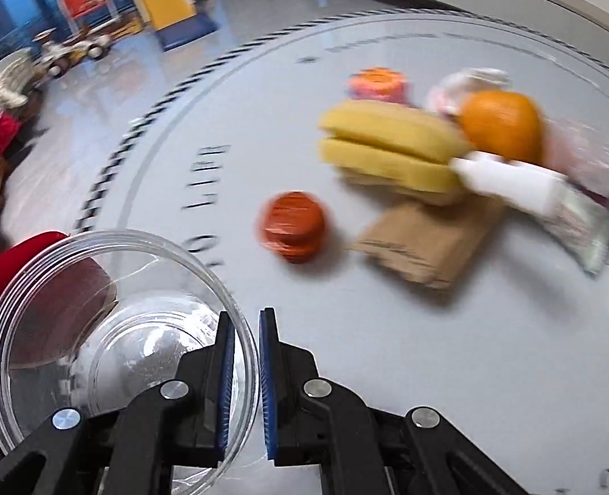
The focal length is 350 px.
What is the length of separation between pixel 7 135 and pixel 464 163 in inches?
68.43

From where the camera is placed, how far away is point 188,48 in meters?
1.63

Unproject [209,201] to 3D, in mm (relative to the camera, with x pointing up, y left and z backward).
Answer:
(38, 78, -281)

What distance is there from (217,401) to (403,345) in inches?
5.61

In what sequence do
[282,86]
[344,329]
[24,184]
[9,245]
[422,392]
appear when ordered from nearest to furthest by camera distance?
[422,392]
[344,329]
[282,86]
[9,245]
[24,184]

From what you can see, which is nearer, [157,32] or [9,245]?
[9,245]

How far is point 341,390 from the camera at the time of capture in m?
0.08

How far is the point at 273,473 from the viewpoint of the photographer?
15.8 cm

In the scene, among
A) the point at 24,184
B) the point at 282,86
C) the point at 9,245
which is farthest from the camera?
the point at 24,184

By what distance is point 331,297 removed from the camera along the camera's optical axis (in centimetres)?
21.8

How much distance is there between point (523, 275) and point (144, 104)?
1499 mm

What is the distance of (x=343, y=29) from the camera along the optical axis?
465mm

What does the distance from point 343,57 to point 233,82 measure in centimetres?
14.7

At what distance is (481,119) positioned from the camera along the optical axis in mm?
186

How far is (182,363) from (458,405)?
155mm

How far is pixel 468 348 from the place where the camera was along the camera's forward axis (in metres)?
0.19

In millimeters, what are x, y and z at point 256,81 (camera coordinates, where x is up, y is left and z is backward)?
(203, 54, -393)

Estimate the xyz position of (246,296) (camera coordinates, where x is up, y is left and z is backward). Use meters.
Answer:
(-0.032, 0.037, -0.224)

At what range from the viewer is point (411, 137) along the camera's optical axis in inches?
7.35

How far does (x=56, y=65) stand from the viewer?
1862 millimetres

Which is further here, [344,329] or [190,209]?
[190,209]

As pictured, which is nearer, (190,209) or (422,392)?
(422,392)

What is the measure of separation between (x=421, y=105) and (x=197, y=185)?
9.31 inches
